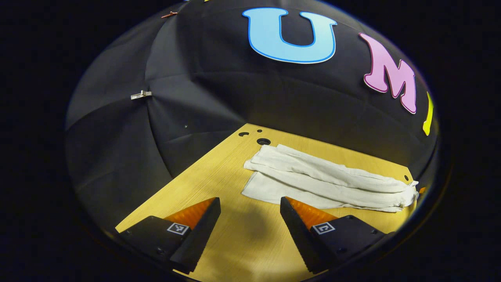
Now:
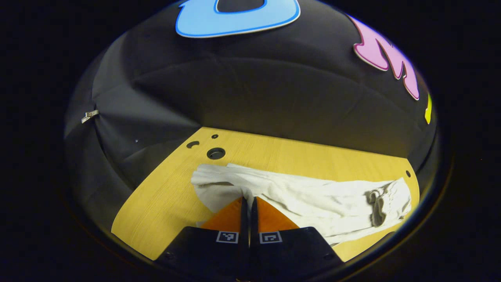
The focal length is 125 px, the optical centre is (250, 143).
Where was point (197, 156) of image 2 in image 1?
[249, 142]
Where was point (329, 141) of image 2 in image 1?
[341, 143]
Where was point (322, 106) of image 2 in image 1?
[338, 117]
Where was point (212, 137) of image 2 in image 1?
[257, 131]
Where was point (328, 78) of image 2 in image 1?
[343, 99]
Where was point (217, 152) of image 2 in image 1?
[263, 141]
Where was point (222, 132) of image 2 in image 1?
[264, 129]
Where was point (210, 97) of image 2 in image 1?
[265, 102]
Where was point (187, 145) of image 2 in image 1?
[239, 134]
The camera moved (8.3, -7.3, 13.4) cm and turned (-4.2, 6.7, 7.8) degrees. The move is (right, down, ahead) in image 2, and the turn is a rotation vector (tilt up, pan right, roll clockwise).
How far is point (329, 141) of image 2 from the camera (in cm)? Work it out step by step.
In image 1: (341, 143)
Lens distortion: too large to triangulate
Depth ≈ 32.4 cm
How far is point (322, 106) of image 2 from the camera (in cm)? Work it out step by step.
In image 1: (338, 117)
Lens distortion: too large to triangulate
Depth ≈ 23.9 cm
